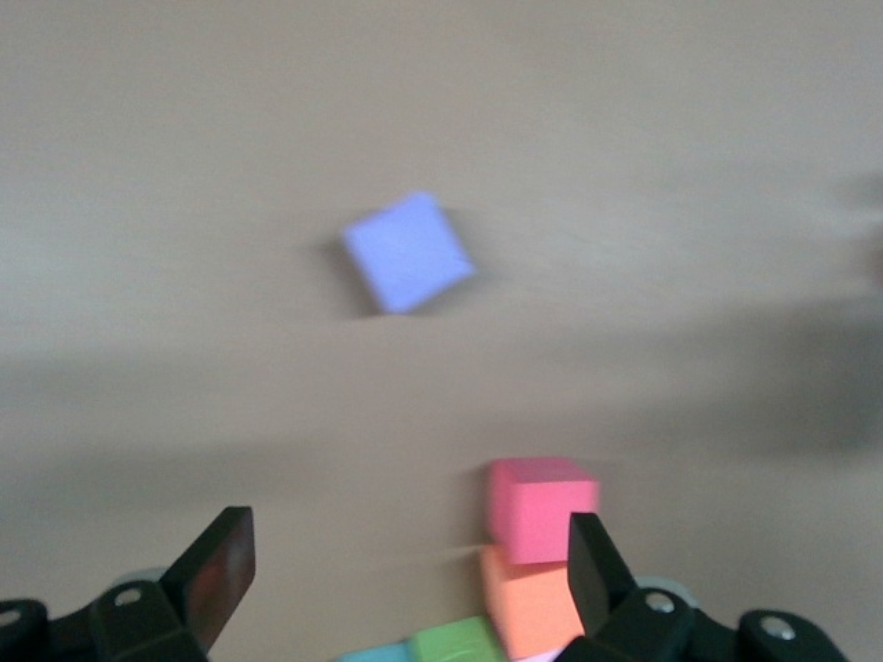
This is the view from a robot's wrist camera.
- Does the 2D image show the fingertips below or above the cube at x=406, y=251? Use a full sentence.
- In the 2D image, the fingertips are below the cube at x=406, y=251.
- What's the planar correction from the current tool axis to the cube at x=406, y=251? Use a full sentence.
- Aligning the claw with the cube at x=406, y=251 in gripper coordinates takes 16 millimeters left and 102 millimeters up.
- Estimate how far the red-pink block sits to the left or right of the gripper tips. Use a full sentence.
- Taken left-right from the claw, the red-pink block is located 74 millimeters right.
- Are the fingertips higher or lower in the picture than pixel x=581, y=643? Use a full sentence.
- The fingertips are higher in the picture.
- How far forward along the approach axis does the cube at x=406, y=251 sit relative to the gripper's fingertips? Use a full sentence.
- For the fingertips to be even with the cube at x=406, y=251, the arm must advance 200 millimeters.
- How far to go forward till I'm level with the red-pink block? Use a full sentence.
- For the fingertips to be even with the red-pink block, the arm must advance 214 millimeters.
